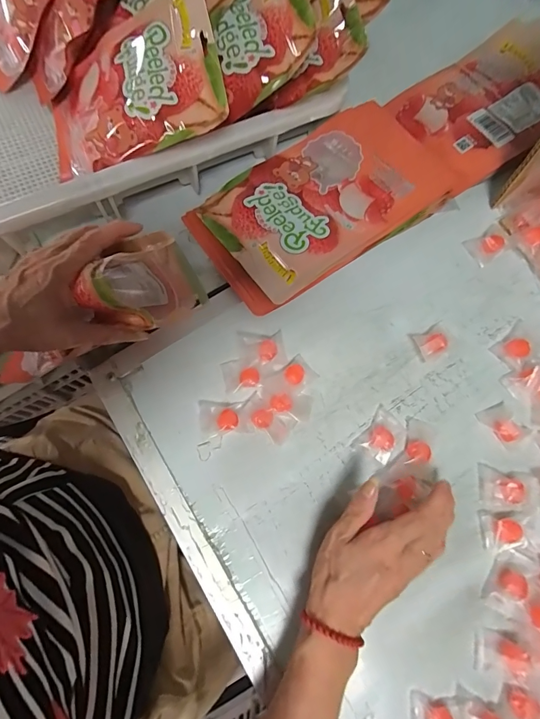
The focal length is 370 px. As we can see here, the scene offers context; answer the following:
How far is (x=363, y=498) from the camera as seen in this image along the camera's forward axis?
312mm

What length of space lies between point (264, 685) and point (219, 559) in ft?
0.338

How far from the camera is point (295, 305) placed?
0.410 meters

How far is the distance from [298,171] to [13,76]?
355 millimetres

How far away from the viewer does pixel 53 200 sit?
356 mm

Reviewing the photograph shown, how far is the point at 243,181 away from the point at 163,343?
204 mm

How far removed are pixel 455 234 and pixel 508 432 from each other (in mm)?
229

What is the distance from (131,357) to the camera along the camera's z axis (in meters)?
0.400

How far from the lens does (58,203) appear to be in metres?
0.362

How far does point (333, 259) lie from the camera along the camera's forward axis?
390mm

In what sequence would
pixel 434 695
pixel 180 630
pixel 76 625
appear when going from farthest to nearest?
pixel 180 630
pixel 434 695
pixel 76 625

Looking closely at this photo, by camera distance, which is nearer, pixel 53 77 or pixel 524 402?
pixel 524 402

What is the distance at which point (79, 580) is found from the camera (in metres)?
0.313

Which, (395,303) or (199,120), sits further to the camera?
(395,303)

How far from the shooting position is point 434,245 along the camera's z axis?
16.93 inches

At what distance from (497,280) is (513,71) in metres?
0.269

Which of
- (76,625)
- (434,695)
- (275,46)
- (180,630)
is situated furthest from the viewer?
(180,630)

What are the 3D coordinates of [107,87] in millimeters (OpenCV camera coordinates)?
(-161, -270, 371)

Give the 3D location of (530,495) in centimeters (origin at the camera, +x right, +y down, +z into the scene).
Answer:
(24.6, 12.8, 35.4)

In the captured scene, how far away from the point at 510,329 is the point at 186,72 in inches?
16.44

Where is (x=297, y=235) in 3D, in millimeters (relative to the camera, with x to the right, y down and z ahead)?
(29, -132, 399)

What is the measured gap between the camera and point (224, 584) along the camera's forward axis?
0.336m

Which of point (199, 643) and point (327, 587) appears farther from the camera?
point (199, 643)
